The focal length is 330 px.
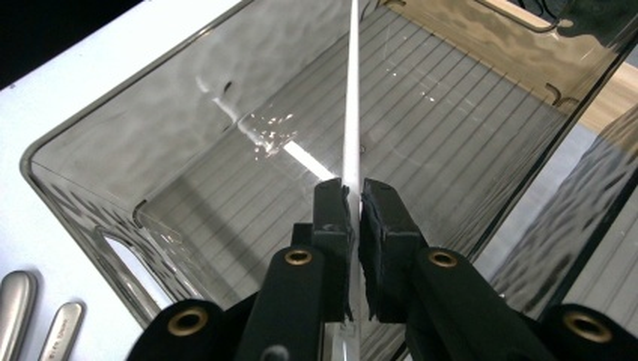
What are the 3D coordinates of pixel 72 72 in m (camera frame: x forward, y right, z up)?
(0.248, -0.188, 0.082)

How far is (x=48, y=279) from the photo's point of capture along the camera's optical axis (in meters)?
0.19

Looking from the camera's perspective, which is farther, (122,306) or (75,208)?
(122,306)

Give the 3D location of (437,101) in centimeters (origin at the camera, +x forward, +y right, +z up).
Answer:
(22.3, 8.1, 5.4)

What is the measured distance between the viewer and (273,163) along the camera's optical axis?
8.24 inches

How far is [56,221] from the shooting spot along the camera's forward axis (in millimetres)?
203

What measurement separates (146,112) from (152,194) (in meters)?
0.06

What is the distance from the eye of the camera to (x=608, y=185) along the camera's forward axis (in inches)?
5.27

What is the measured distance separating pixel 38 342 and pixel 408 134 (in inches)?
9.61

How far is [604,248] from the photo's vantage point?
18.0 cm

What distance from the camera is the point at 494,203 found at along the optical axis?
0.623ft

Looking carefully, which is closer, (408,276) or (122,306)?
(408,276)

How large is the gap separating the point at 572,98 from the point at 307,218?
0.19 metres

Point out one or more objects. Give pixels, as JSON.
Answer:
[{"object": "thin white chopstick", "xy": [349, 106]}]

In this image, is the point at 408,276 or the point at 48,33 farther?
the point at 48,33

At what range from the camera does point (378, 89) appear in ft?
0.75

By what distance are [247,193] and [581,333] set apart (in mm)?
174

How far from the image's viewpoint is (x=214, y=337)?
53mm
